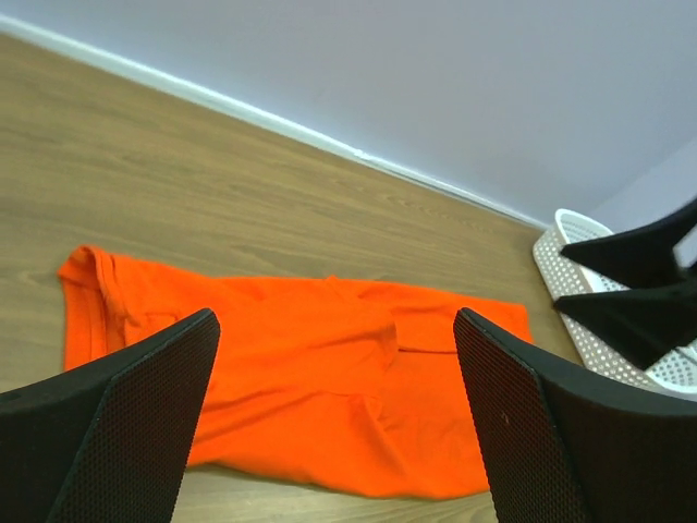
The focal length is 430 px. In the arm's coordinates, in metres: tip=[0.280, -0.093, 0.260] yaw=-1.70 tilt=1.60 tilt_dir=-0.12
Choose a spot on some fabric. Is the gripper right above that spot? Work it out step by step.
Fabric: at (338, 389)
Where the gripper would land: (175, 481)
Gap right in the image ≈ 0.127 m
Gap up in the image ≈ 0.095 m
Image right, in the arm's axes = (cos(yaw), sin(yaw)) = (cos(-1.70), sin(-1.70)) = (-0.129, -0.992)
Image up, in the arm's axes = (-sin(yaw), cos(yaw)) = (0.992, -0.129)
Move = gap right * image right + gap up * image up = 0.127 * (-0.129, -0.992) + 0.095 * (0.992, -0.129) = (0.078, -0.138) m
Goal = tip + move = (0.280, -0.093) + (0.078, -0.138) = (0.358, -0.231) m
Length of the move = sqrt(0.078^2 + (-0.138)^2) = 0.159 m
Lined up (within 0.02 m)? 0.159 >= 0.02, so no
